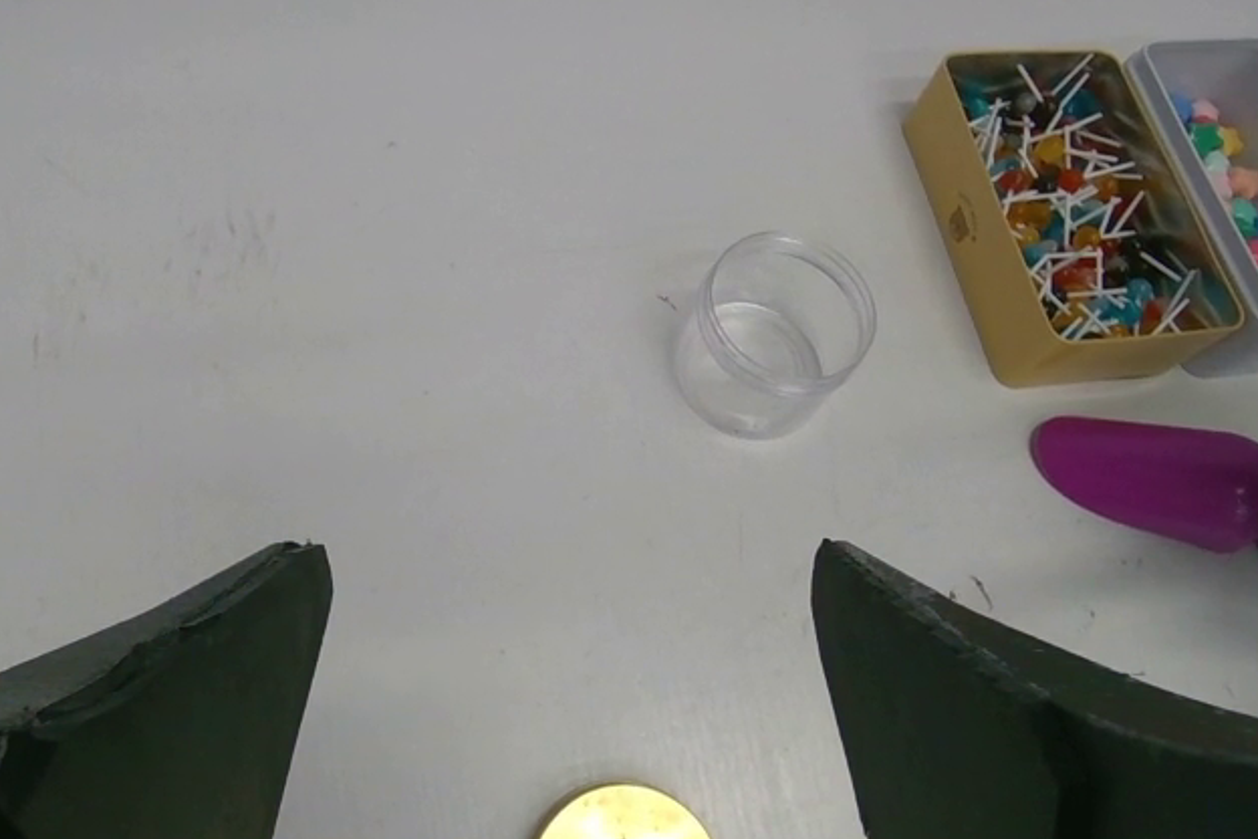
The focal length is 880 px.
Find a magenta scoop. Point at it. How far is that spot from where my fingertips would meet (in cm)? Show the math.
Where the fingertips would meet: pixel (566, 562), depth ≈ 14.9 cm
Magenta scoop: pixel (1188, 485), depth ≈ 41.3 cm
Forward = object depth - fingertip depth = 41.3 - 14.9 = 26.4 cm
Right of the fingertips ≈ 29.5 cm
Down from the fingertips ≈ -0.4 cm
Straight-line distance = sqrt(forward^2 + right^2 + down^2) = sqrt(26.4^2 + 29.5^2 + (-0.4)^2) = 39.6 cm
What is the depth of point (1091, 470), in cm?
43.9
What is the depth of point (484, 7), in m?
0.540
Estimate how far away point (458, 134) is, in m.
0.500
